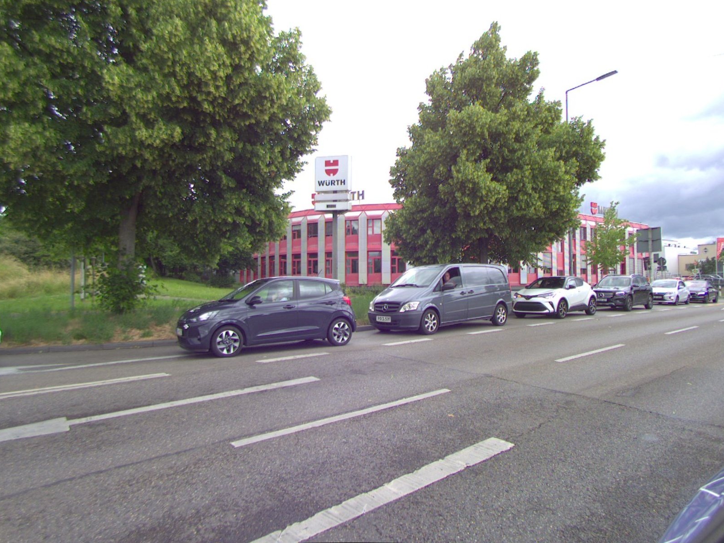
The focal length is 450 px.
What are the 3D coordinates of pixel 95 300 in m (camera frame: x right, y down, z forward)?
(-7.32, 0.76, 12.22)

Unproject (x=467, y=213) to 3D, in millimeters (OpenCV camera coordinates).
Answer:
(4129, -2194, 17685)

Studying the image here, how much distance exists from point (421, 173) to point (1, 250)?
31.8m

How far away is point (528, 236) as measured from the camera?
68.9ft

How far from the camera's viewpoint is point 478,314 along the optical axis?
12800 millimetres

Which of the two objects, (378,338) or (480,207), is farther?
(480,207)

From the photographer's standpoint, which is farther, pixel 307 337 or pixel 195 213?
pixel 195 213

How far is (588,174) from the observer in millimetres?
19376

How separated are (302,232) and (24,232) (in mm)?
32291

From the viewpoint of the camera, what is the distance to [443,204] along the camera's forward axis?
19008mm

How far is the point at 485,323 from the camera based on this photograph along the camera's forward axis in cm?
1359

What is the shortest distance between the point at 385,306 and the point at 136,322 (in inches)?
245

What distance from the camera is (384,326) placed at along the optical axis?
12.0 meters

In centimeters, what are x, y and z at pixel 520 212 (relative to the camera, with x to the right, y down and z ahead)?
(591, -213, 1688)

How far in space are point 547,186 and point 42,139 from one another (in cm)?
1590

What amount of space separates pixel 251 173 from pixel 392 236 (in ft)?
35.9

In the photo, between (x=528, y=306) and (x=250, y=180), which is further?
(x=528, y=306)

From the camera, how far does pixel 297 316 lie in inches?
355

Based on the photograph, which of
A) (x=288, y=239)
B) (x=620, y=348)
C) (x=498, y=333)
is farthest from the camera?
(x=288, y=239)

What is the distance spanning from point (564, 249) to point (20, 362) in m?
45.0

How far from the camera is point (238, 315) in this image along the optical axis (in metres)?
8.38

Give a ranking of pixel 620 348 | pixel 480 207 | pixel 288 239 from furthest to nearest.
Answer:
1. pixel 288 239
2. pixel 480 207
3. pixel 620 348

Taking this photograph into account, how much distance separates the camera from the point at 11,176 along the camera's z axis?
33.5 ft
